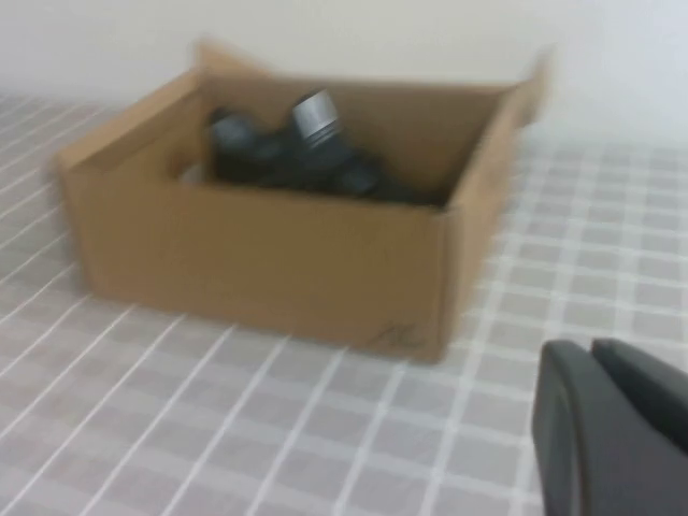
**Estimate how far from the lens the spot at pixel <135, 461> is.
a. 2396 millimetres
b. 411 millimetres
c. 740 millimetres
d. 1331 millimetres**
b.

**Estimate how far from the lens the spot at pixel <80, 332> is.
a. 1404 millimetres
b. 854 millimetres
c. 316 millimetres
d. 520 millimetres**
d.

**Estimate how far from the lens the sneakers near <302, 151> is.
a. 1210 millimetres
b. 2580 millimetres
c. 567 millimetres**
c.

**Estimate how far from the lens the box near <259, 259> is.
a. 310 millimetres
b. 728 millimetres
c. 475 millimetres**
c.

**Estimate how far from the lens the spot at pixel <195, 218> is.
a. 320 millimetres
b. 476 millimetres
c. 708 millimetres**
b.

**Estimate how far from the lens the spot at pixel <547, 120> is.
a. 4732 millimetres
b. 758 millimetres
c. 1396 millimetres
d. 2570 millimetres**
b.

